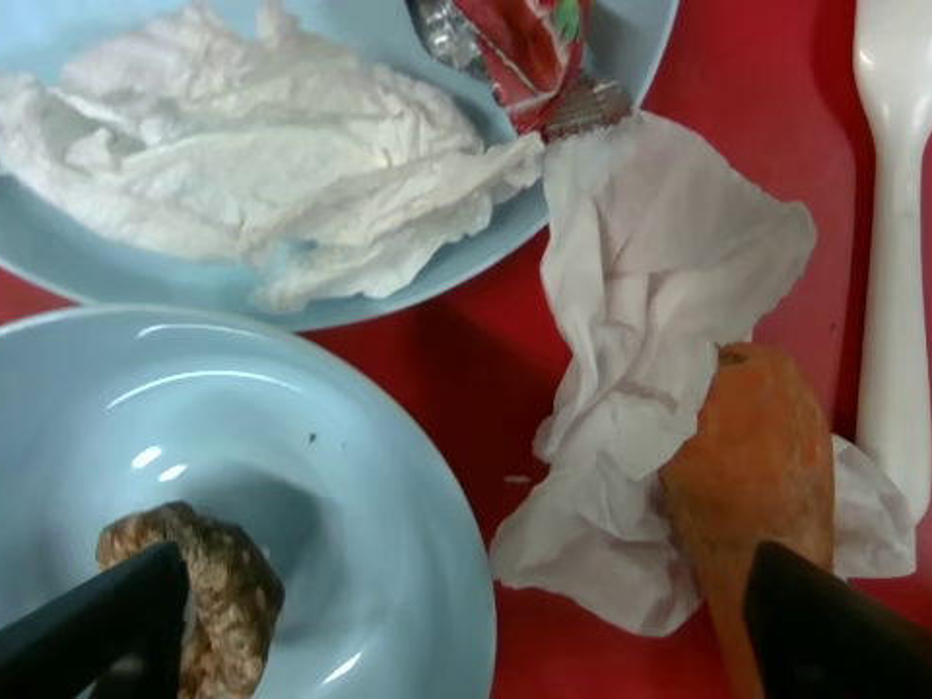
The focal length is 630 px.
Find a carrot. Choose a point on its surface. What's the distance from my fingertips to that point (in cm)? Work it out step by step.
Where the fingertips would meet: at (466, 574), depth ~ 9.5 cm
Carrot: at (750, 472), depth ~ 13.0 cm
Forward = object depth - fingertip depth = 13.0 - 9.5 = 3.5 cm
Right of the fingertips ~ 5.8 cm
Down from the fingertips ~ -0.9 cm
Distance = sqrt(forward**2 + right**2 + down**2) = sqrt(3.5**2 + 5.8**2 + (-0.9)**2) = 6.8 cm
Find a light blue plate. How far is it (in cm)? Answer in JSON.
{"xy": [111, 410], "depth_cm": 14.2}
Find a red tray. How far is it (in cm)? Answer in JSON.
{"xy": [465, 356], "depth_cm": 15.7}
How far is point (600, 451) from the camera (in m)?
0.14
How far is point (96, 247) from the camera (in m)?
0.14
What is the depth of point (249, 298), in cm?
13.2
